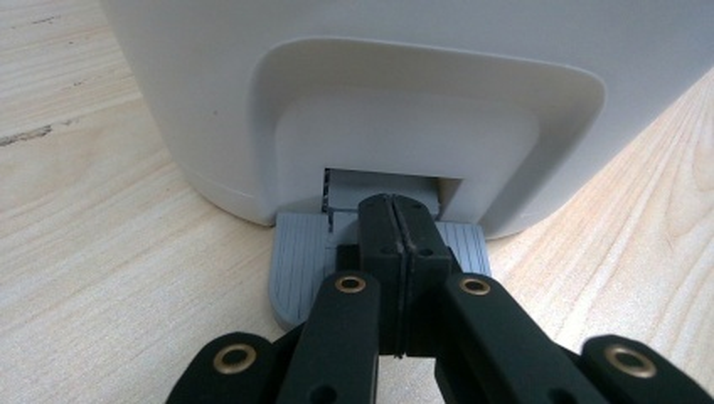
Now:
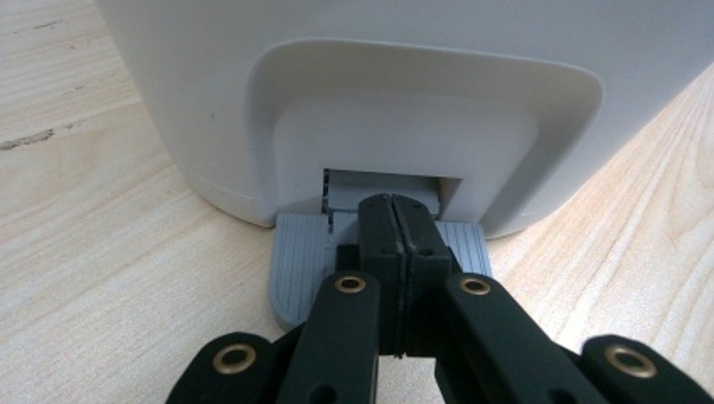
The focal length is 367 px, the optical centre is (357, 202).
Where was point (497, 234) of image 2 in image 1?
[496, 235]
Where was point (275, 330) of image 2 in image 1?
[274, 330]
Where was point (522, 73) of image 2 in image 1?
[526, 74]
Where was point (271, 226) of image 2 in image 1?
[271, 225]
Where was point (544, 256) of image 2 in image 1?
[543, 258]
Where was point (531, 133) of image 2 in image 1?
[532, 135]
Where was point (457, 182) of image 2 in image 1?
[457, 183]
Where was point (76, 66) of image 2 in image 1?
[75, 62]
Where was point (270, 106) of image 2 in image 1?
[272, 105]
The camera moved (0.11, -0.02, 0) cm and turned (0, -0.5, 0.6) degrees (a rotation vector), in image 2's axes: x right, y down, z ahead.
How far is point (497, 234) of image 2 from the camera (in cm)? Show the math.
Same point in image 1: (496, 235)
Lens distortion: small
Corrected for the turn = (496, 235) rotated by (0, 0.5, -0.6) degrees = (500, 234)
Disparity in x = 500 − 497 = 3 px, too small to triangulate
Depth ≈ 12.8 cm
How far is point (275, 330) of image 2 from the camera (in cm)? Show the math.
Same point in image 1: (274, 330)
Lens distortion: small
Corrected for the turn = (274, 330) rotated by (0, 0.5, -0.6) degrees = (279, 331)
Disparity in x = 279 − 275 = 4 px, too small to triangulate
Depth ≈ 10.2 cm
